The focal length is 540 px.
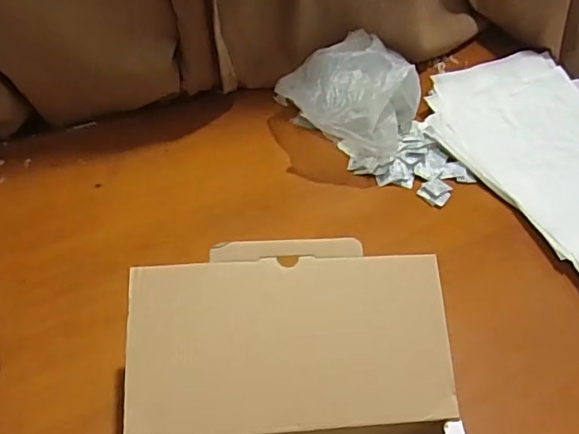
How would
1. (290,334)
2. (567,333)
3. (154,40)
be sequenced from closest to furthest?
(290,334) → (567,333) → (154,40)

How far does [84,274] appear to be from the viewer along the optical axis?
24.76 inches

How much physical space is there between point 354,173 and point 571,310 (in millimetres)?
317

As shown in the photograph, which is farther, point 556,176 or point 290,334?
point 556,176

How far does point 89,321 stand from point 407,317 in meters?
0.349

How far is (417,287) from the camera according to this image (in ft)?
1.575

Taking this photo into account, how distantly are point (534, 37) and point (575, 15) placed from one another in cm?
6.4

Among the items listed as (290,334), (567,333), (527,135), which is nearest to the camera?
(290,334)

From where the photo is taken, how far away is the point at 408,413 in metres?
0.456

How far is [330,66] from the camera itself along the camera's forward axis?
0.685 metres

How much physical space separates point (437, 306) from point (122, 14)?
1.577ft

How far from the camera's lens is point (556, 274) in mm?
642

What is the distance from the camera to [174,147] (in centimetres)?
76.5

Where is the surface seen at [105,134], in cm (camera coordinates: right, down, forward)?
(-25.7, -11.6, 76.0)

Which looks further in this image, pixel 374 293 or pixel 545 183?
pixel 545 183

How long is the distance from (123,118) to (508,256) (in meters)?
0.559

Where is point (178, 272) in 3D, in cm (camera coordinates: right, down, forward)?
(-9.6, 4.9, 46.9)

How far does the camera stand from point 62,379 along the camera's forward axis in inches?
21.86

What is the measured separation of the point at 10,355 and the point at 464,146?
0.620 m

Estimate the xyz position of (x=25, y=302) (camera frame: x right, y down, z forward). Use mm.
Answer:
(-291, 94, 598)

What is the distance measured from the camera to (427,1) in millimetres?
763

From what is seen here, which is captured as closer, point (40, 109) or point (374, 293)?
point (374, 293)

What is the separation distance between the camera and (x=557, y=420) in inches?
21.87
